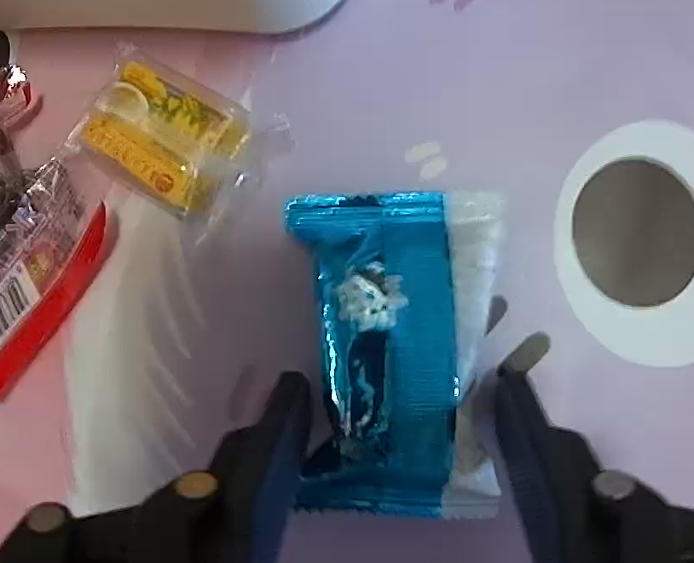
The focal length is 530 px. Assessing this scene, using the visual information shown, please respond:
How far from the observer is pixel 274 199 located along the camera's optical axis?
136mm

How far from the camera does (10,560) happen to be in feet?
0.195

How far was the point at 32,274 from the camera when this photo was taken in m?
0.145

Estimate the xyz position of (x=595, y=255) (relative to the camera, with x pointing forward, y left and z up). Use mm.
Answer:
(122, -63, 6)

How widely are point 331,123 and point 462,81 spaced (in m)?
0.037

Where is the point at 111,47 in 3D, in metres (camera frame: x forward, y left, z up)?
(0.147, 0.080, 0.075)

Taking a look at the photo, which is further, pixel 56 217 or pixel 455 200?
pixel 56 217

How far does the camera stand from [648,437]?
0.118 meters

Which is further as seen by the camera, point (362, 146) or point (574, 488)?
point (362, 146)

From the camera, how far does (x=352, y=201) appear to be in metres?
0.111

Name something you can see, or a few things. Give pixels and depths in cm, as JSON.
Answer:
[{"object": "red-edged wrapper", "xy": [34, 295], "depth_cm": 14.3}, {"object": "blue foil snack", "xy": [388, 337], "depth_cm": 10.5}, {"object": "yellow pack", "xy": [166, 141], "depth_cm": 12.4}]

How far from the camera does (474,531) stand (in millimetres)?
124

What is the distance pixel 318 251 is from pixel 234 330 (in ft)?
0.132

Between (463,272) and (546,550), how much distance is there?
2.33 inches

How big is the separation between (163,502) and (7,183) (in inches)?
4.62

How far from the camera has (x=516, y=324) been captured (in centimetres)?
12.5

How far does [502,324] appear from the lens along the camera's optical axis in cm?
12.5

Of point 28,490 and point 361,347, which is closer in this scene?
point 361,347
